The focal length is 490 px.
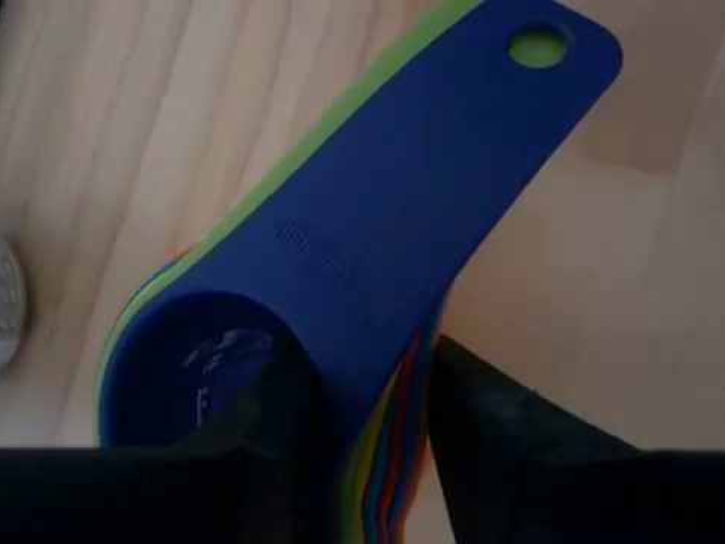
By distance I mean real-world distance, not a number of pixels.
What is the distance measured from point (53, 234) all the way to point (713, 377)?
28.0 centimetres

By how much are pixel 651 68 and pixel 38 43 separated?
291 mm

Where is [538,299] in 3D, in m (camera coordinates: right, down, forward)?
(0.059, 0.009, 0.167)

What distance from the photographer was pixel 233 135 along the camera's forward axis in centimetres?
21.1

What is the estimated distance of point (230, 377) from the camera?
10.2 centimetres

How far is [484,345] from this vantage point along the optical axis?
0.17 m

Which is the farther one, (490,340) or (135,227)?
(135,227)

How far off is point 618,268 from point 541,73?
9.6 centimetres

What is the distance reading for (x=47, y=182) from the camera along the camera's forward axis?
0.24 metres

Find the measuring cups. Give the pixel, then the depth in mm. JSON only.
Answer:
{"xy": [349, 272], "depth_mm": 83}

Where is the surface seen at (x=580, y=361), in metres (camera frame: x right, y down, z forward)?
(0.071, 0.029, 0.162)

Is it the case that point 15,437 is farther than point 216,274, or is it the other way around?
point 15,437

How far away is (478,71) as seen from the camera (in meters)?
0.09

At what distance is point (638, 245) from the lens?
0.525ft

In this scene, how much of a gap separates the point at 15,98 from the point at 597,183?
0.29m

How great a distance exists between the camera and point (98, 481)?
3.4 cm

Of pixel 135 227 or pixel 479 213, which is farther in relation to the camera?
pixel 135 227

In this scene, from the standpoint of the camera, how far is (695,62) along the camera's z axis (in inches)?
6.31
